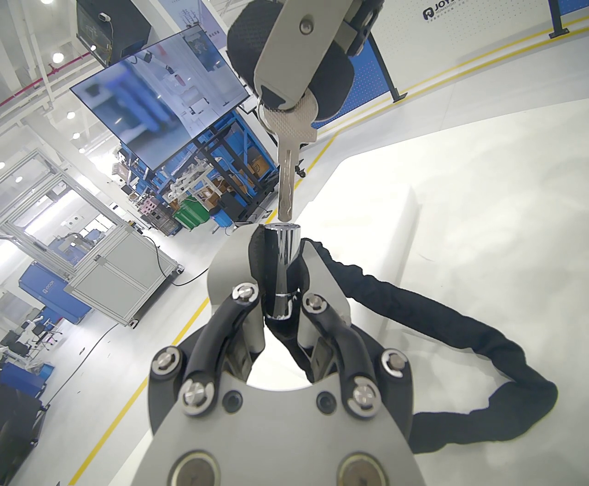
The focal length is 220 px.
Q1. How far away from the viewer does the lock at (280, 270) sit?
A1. Around 0.12 metres

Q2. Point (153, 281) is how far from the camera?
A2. Around 2.68 metres

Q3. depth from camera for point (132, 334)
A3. Around 2.47 metres

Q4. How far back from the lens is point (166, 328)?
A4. Around 2.03 metres

